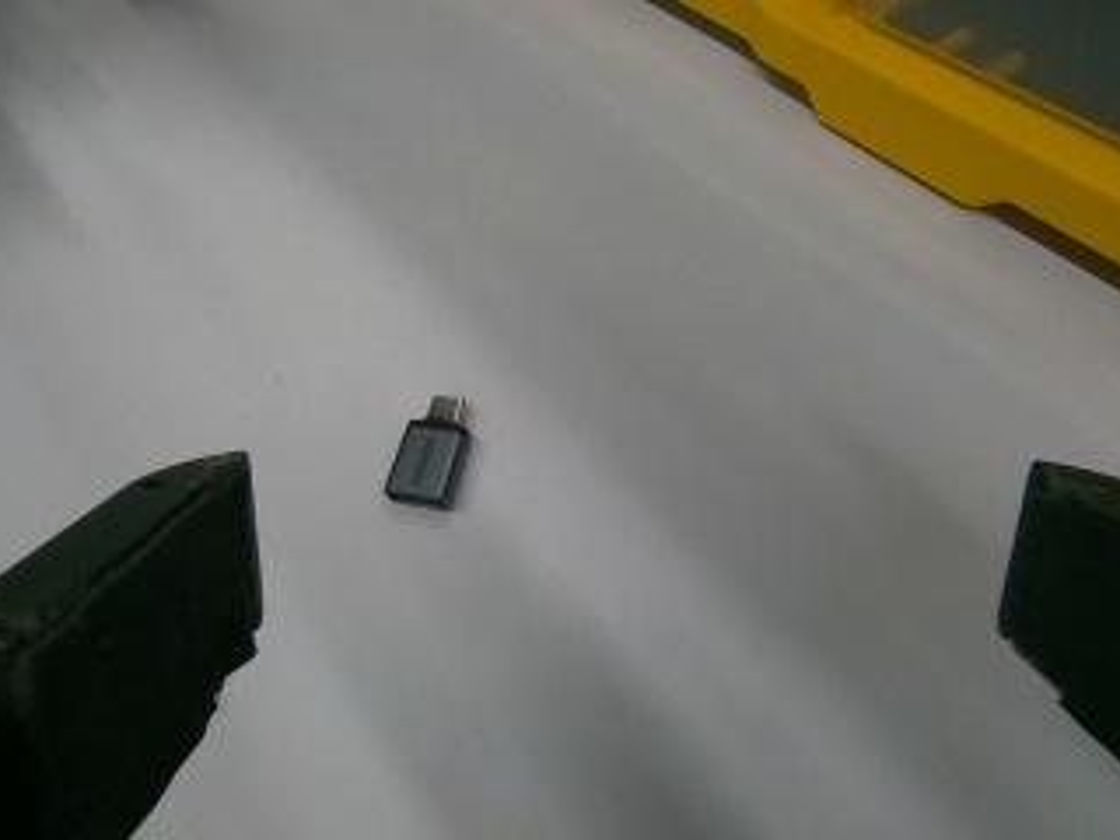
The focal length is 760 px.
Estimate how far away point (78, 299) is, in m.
0.212
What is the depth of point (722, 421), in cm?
17.5
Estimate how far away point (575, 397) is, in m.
0.181
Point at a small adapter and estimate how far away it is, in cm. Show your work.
Position in the image: (435, 439)
Edge pixels: (402, 442), (463, 459)
Span in pixels = √((463 − 402)² + (459 − 442)²) = 63 px
Physical span ≈ 1.5 cm
Distance from the camera = focal length × physical span ÷ span in pixels = 760 × 1.5 ÷ 63 = 18.1 cm
